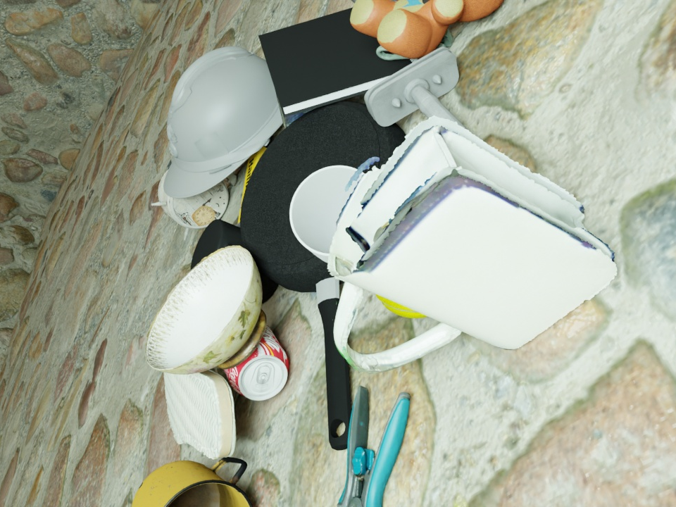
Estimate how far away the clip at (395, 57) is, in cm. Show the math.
Endpoints: (376, 55), (454, 38)
Physical span ~ 7.9 cm
Span in pixels = sqrt((454 - 376)**2 + (55 - 38)**2) = 80 px
Focal length ~ 650 px
Distance = focal length * physical span / span in pixels = 650 * 7.9 / 80 = 64.2 cm
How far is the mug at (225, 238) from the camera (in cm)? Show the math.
Endpoints: (196, 245), (278, 286)
Physical span ~ 10.8 cm
Span in pixels = sqrt((278 - 196)**2 + (286 - 245)**2) = 92 px
Distance = focal length * physical span / span in pixels = 650 * 10.8 / 92 = 76.3 cm
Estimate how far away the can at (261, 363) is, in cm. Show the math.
Endpoints: (280, 343), (234, 391)
Physical span ~ 7.0 cm
Span in pixels = sqrt((280 - 234)**2 + (391 - 343)**2) = 66 px
Distance = focal length * physical span / span in pixels = 650 * 7.0 / 66 = 68.9 cm
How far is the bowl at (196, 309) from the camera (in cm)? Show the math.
Endpoints: (150, 366), (255, 261)
Physical span ~ 14.5 cm
Span in pixels = sqrt((255 - 150)**2 + (366 - 261)**2) = 148 px
Distance = focal length * physical span / span in pixels = 650 * 14.5 / 148 = 63.7 cm
